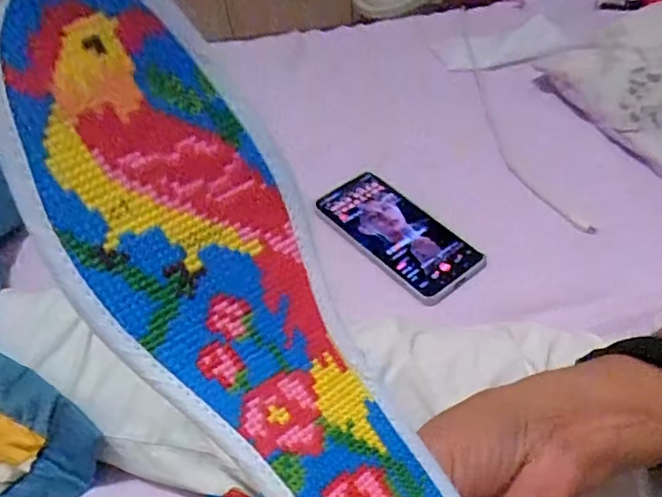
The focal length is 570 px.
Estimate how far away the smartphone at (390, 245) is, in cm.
52.7
